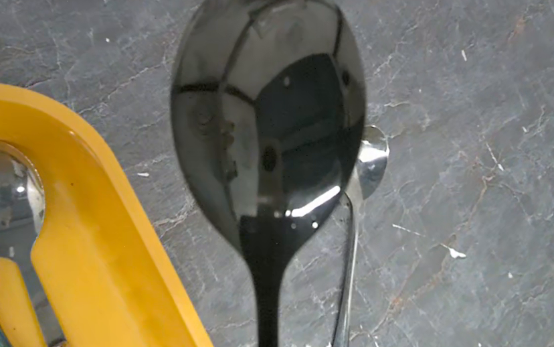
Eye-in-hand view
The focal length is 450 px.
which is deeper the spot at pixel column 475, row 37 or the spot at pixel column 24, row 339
The spot at pixel column 475, row 37
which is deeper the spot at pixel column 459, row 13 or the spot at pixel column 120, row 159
The spot at pixel column 459, row 13
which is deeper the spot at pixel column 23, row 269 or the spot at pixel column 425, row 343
The spot at pixel column 425, row 343
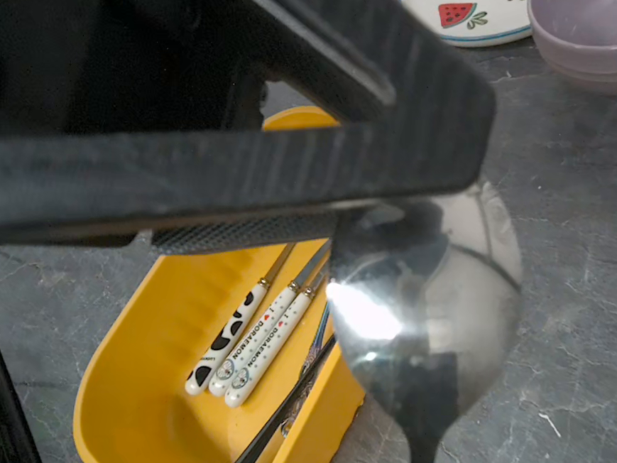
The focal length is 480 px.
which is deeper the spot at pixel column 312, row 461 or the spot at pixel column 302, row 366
The spot at pixel column 302, row 366
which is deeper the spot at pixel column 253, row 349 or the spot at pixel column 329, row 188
The spot at pixel column 253, row 349
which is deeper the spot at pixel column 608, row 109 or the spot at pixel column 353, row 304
The spot at pixel column 608, row 109
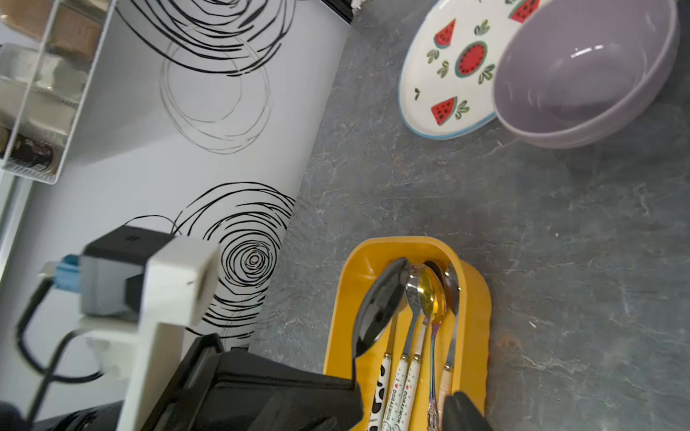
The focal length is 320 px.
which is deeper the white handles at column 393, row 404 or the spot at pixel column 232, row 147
The spot at pixel column 232, row 147
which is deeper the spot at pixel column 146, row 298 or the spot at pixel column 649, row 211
The spot at pixel column 649, row 211
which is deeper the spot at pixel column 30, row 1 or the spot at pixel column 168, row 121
The spot at pixel column 168, row 121
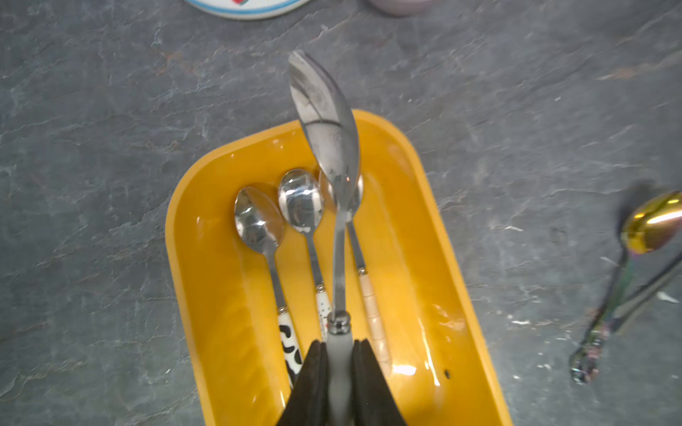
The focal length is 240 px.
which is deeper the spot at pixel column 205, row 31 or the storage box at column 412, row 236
The spot at pixel column 205, row 31
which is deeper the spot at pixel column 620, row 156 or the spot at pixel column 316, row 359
The spot at pixel column 620, row 156
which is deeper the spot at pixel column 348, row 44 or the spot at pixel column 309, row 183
The spot at pixel column 348, row 44
